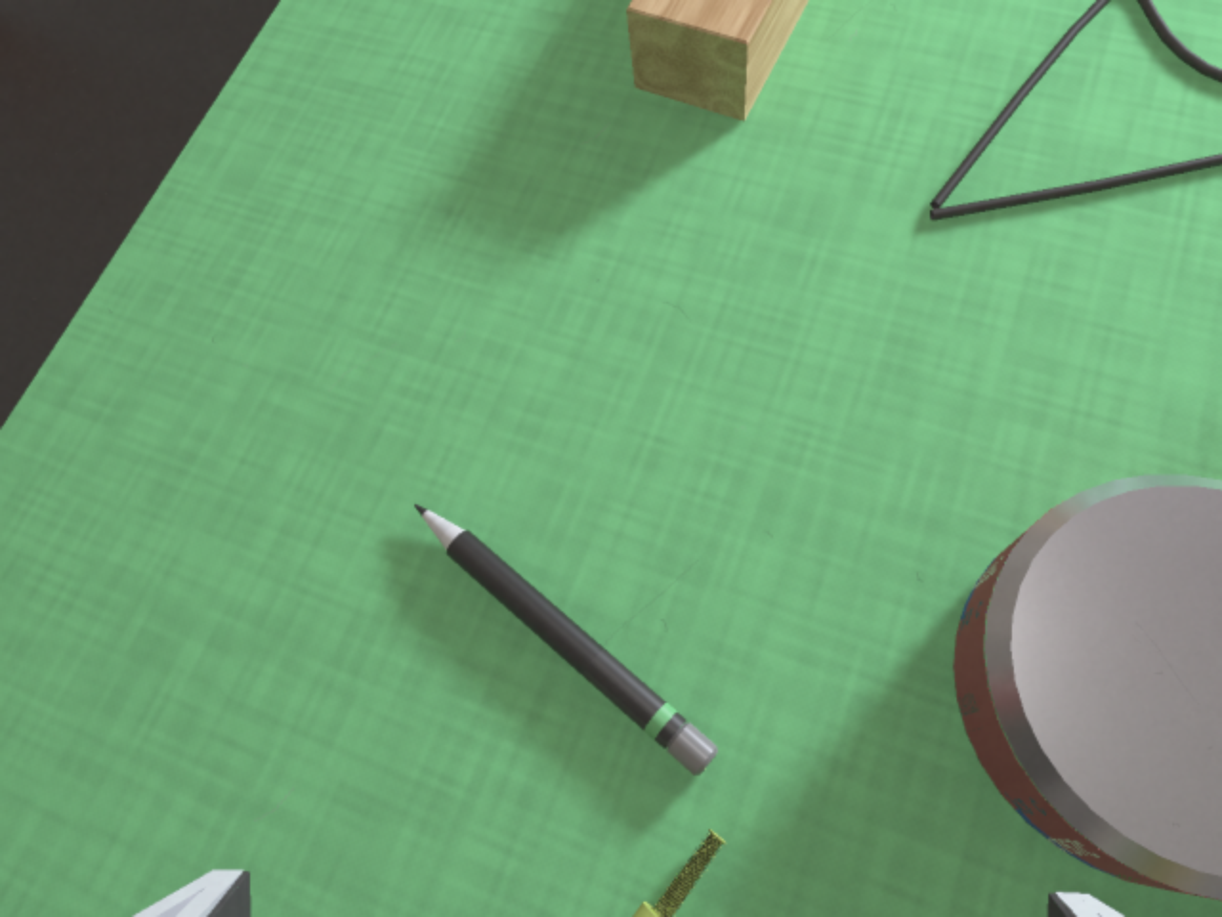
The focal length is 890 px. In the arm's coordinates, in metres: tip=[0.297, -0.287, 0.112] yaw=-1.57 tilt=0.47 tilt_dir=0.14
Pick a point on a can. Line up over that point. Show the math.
Can: pixel (1108, 679)
Where the gripper would land: (679, 851)
Offset right in the picture ≈ 0.087 m
Offset up in the picture ≈ 0.035 m
Picture right, in the arm's axes = (cos(yaw), sin(yaw)) = (cos(-1.57), sin(-1.57)) = (0.001, -1.000)
Picture up, in the arm's axes = (-sin(yaw), cos(yaw)) = (1.000, 0.001)
Move = offset right × picture right + offset up × picture up = 0.087 × (0.001, -1.000) + 0.035 × (1.000, 0.001) = (0.035, -0.087) m
Target = tip + move = (0.297, -0.287) + (0.035, -0.087) = (0.332, -0.374) m
Distance to move = √(0.035² + (-0.087)²) = 0.094 m
Lined up before the move (within 0.02 m)? 0.094 ≥ 0.02, so no
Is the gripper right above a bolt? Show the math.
Bolt: pixel (684, 879)
Where the gripper would land: (679, 851)
Offset right in the picture ≈ 0.001 m
Offset up in the picture ≈ -0.006 m
Picture right, in the arm's axes = (cos(yaw), sin(yaw)) = (cos(-1.57), sin(-1.57)) = (0.001, -1.000)
Picture up, in the arm's axes = (-sin(yaw), cos(yaw)) = (1.000, 0.001)
Move = offset right × picture right + offset up × picture up = 0.001 × (0.001, -1.000) + (-0.006) × (1.000, 0.001) = (-0.006, -0.001) m
Target = tip + move = (0.297, -0.287) + (-0.006, -0.001) = (0.291, -0.288) m
Distance to move = √((-0.006)² + (-0.001)²) = 0.006 m
Lined up (within 0.02 m)? 0.006 < 0.02, so yes
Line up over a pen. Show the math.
Pen: pixel (575, 646)
Where the gripper would land: (679, 851)
Offset right in the picture ≈ -0.025 m
Offset up in the picture ≈ 0.046 m
Picture right, in the arm's axes = (cos(yaw), sin(yaw)) = (cos(-1.57), sin(-1.57)) = (0.001, -1.000)
Picture up, in the arm's axes = (-sin(yaw), cos(yaw)) = (1.000, 0.001)
Move = offset right × picture right + offset up × picture up = -0.025 × (0.001, -1.000) + 0.046 × (1.000, 0.001) = (0.046, 0.025) m
Target = tip + move = (0.297, -0.287) + (0.046, 0.025) = (0.343, -0.262) m
Distance to move = √(0.046² + 0.025²) = 0.052 m
Lined up before the move (within 0.02 m)? 0.052 ≥ 0.02, so no
